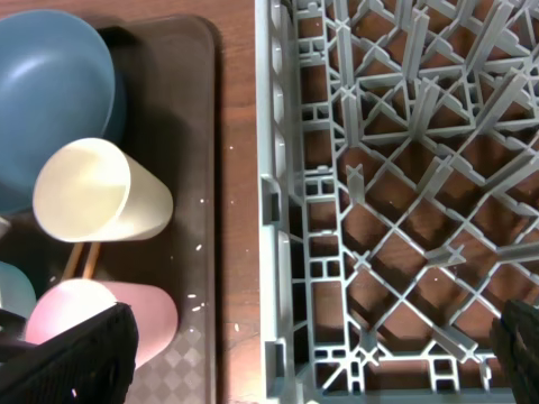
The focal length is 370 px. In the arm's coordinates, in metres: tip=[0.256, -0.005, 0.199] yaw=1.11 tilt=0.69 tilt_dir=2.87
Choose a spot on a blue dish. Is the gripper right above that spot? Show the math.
Blue dish: pixel (37, 83)
Spot straight below the gripper: (350, 306)
Offset right in the picture ≈ -0.318 m
Offset up in the picture ≈ 0.218 m
Picture right, in the arm's axes = (cos(yaw), sin(yaw)) = (cos(1.11), sin(1.11)) = (0.445, 0.896)
Picture up, in the arm's axes = (-sin(yaw), cos(yaw)) = (-0.896, 0.445)
Move = offset right × picture right + offset up × picture up = -0.318 × (0.445, 0.896) + 0.218 × (-0.896, 0.445) = (-0.337, -0.188) m
Target = tip + move = (0.256, -0.005) + (-0.337, -0.188) = (-0.081, -0.193) m
Length of the move = √((-0.337)² + (-0.188)²) = 0.386 m
Lined up (within 0.02 m)? 0.386 ≥ 0.02, so no
